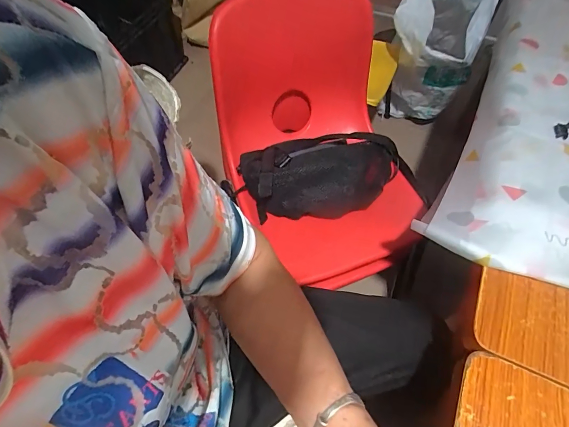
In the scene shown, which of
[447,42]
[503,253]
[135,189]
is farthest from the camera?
[447,42]

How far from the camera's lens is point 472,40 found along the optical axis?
2.826 feet

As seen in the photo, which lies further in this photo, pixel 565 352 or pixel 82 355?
pixel 565 352

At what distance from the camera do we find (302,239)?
0.623 m

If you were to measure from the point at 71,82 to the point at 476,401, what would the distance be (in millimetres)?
383

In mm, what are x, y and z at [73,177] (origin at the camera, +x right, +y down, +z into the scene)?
(-97, -17, 155)

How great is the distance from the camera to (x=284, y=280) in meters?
0.313

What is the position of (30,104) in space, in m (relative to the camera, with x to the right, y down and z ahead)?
(-0.107, -0.046, 0.141)

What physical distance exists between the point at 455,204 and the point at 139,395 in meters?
0.415

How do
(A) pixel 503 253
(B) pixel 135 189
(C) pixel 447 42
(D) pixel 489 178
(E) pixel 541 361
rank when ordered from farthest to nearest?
(C) pixel 447 42, (D) pixel 489 178, (A) pixel 503 253, (E) pixel 541 361, (B) pixel 135 189

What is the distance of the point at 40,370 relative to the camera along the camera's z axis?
0.596 feet

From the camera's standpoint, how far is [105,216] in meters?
0.171

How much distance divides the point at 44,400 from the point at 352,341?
34.5 cm

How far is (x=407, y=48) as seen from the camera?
91.1 cm

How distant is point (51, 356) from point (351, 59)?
2.329 feet

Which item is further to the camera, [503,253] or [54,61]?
[503,253]

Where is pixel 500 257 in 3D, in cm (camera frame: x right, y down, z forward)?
(23.9, 4.8, 37.0)

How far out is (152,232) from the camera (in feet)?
0.704

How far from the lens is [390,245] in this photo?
23.83 inches

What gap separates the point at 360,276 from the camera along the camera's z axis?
693 millimetres

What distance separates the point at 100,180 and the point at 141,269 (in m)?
0.059

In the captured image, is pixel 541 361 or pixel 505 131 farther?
pixel 505 131

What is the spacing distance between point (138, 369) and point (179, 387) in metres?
0.061
